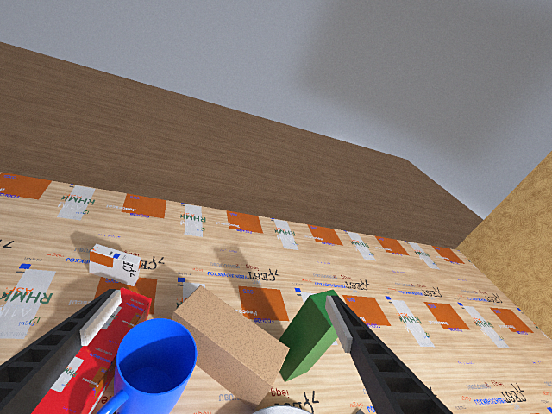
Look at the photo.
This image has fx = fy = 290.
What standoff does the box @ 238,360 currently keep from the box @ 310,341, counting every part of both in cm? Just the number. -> 1.2
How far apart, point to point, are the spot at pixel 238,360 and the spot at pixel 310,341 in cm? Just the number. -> 8.5
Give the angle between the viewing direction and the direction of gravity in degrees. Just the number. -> 60
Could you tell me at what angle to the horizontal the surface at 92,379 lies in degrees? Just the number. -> 0
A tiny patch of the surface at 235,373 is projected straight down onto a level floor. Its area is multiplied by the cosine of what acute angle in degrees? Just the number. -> 90
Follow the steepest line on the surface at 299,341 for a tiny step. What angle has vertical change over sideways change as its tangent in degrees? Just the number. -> 90
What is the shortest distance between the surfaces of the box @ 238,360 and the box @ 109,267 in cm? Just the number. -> 8.8
